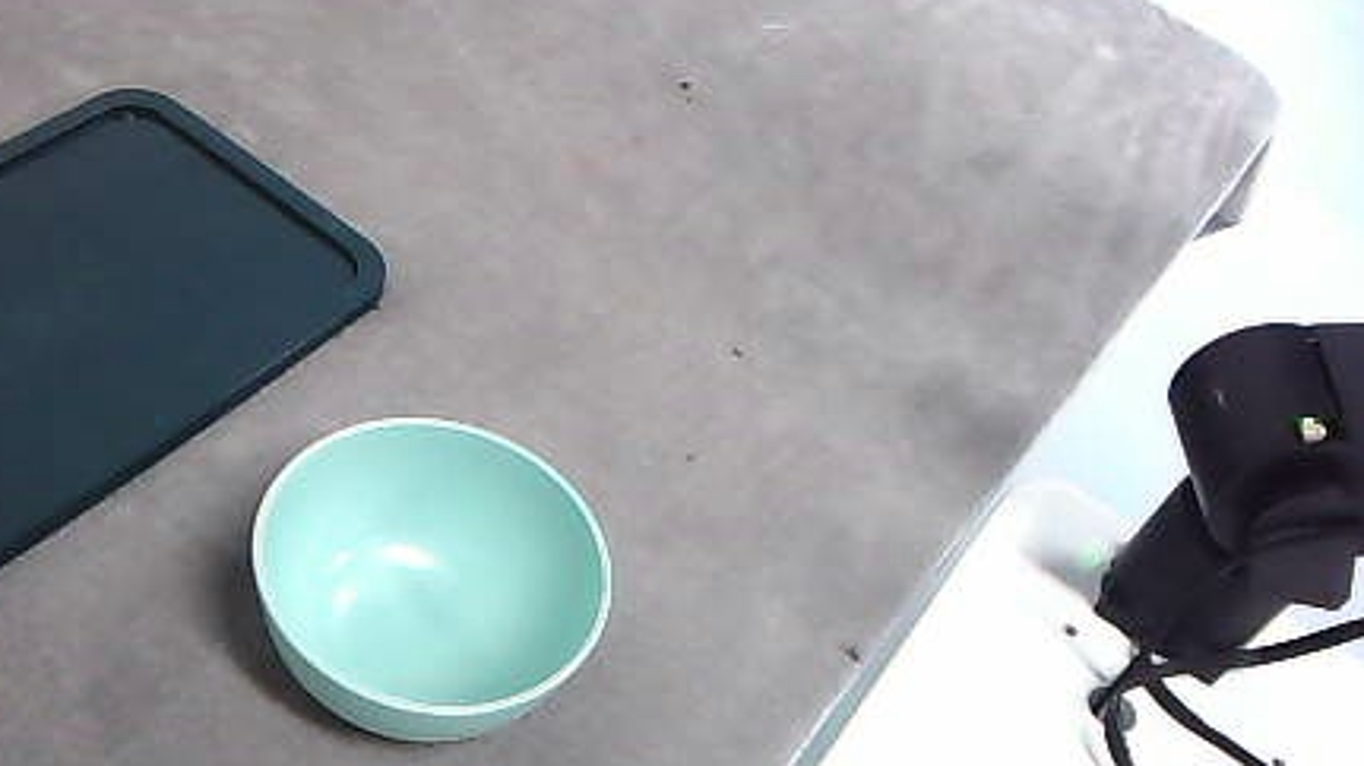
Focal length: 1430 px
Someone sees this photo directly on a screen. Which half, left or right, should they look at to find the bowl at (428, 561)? left
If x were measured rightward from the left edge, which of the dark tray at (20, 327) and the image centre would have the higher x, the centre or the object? the centre
